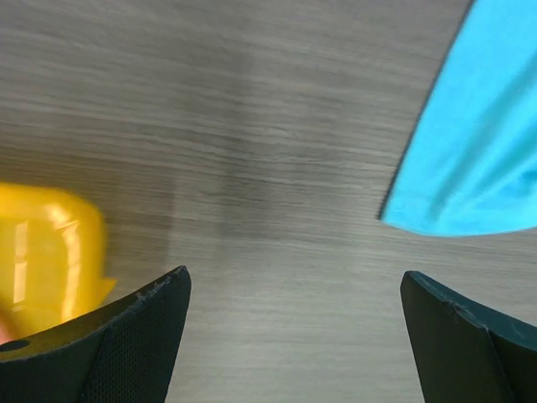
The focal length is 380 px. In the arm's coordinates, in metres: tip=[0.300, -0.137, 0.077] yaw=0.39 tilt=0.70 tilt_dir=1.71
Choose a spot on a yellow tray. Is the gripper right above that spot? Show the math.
Yellow tray: pixel (52, 283)
Where the gripper would land: (275, 242)
Gap right in the image: about -0.115 m
Gap up in the image: about -0.017 m
Image right, in the arm's axes = (cos(yaw), sin(yaw)) = (cos(0.39), sin(0.39)) = (0.925, 0.380)
Image up, in the arm's axes = (-sin(yaw), cos(yaw)) = (-0.380, 0.925)
Move = gap right * image right + gap up * image up = -0.115 * (0.925, 0.380) + (-0.017) * (-0.380, 0.925) = (-0.100, -0.059) m
New position = tip + move = (0.300, -0.137) + (-0.100, -0.059) = (0.200, -0.196) m
Distance to move = sqrt((-0.100)^2 + (-0.059)^2) = 0.116 m
Lined up (within 0.02 m)? 0.116 >= 0.02, so no
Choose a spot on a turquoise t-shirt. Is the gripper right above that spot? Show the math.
Turquoise t-shirt: pixel (510, 153)
Where the gripper would land: (275, 242)
Gap right in the image: about 0.142 m
Gap up in the image: about 0.051 m
Image right, in the arm's axes = (cos(yaw), sin(yaw)) = (cos(0.39), sin(0.39)) = (0.925, 0.380)
Image up, in the arm's axes = (-sin(yaw), cos(yaw)) = (-0.380, 0.925)
Move = gap right * image right + gap up * image up = 0.142 * (0.925, 0.380) + 0.051 * (-0.380, 0.925) = (0.112, 0.101) m
New position = tip + move = (0.300, -0.137) + (0.112, 0.101) = (0.412, -0.036) m
Distance to move = sqrt(0.112^2 + 0.101^2) = 0.151 m
Lined up (within 0.02 m)? 0.151 >= 0.02, so no
